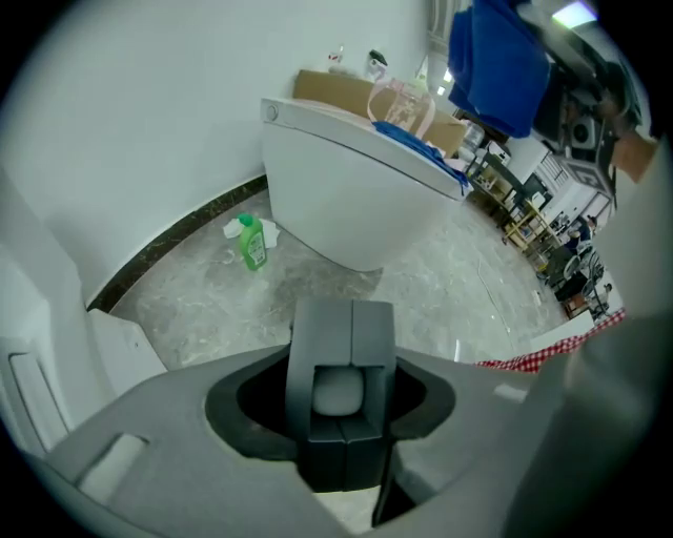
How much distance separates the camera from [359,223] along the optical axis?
47.1 centimetres

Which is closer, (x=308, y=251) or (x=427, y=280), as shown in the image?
(x=308, y=251)

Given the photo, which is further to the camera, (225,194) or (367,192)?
(225,194)

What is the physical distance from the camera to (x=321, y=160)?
0.384 m

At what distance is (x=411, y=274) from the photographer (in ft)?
2.466

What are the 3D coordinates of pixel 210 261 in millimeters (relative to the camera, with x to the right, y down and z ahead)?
(-479, -23, 547)

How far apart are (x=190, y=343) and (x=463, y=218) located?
2372mm

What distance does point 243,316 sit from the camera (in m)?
0.474

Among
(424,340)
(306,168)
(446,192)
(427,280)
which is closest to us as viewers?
(446,192)

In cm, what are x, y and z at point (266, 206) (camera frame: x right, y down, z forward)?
(-34.3, -32.3, 78.5)

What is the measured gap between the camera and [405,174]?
0.316m

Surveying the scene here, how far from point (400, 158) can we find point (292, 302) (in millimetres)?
528

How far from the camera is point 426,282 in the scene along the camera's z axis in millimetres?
747

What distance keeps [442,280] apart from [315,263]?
708 millimetres

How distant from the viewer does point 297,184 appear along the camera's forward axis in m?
0.487

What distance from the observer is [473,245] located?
115.6 centimetres

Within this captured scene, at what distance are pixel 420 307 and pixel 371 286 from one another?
0.824ft
